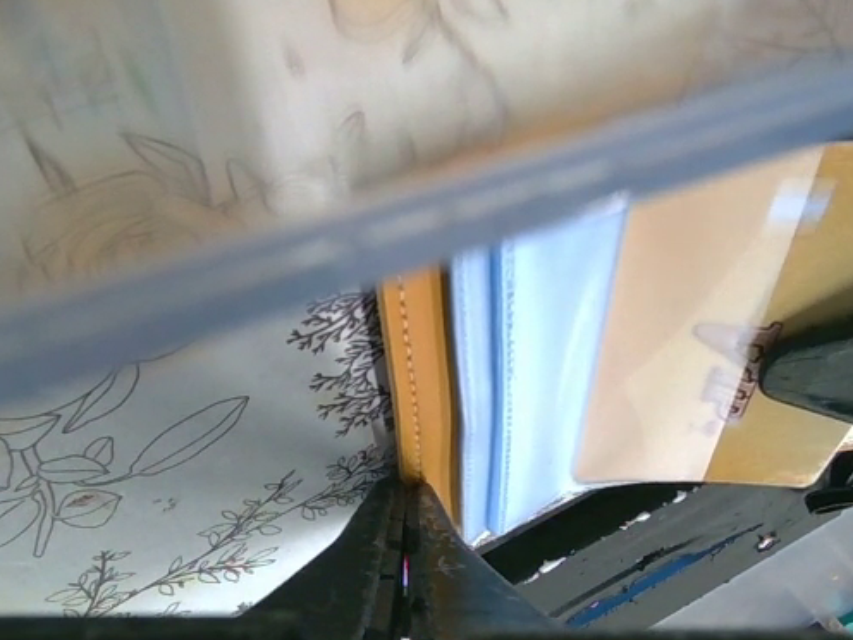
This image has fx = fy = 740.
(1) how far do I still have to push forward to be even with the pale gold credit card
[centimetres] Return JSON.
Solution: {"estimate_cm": 1.9}
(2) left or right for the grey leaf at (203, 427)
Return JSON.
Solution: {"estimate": "left"}
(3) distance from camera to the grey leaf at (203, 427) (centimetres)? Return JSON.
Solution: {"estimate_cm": 11.2}
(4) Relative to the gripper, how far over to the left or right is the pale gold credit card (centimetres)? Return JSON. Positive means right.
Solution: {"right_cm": 6.4}
